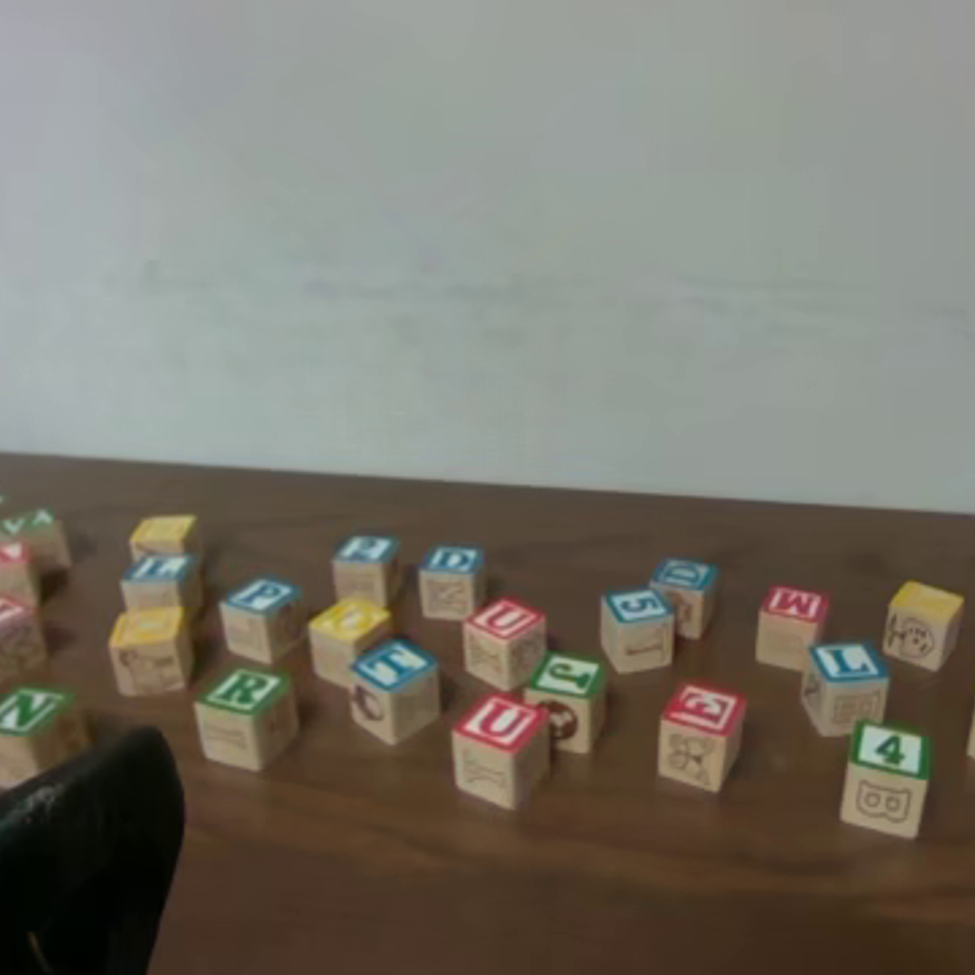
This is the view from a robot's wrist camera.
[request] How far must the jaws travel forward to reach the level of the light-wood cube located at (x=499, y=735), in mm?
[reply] approximately 210 mm
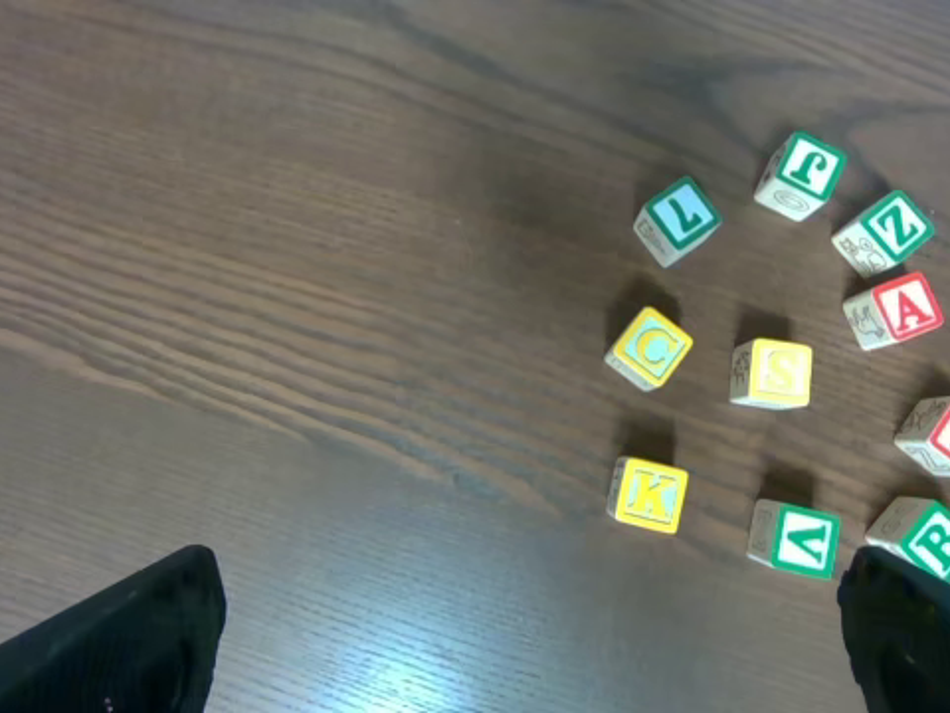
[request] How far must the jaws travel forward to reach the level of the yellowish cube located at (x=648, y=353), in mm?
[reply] approximately 212 mm
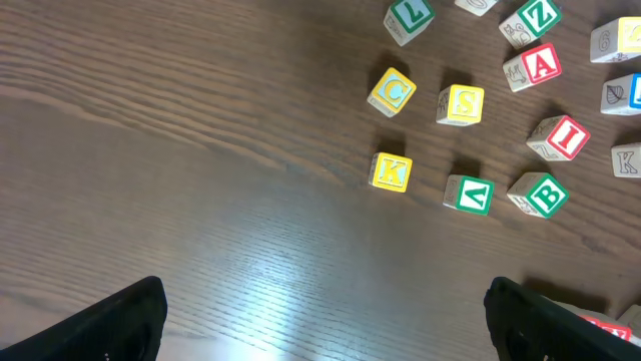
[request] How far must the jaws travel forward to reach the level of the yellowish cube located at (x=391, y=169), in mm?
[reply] approximately 190 mm
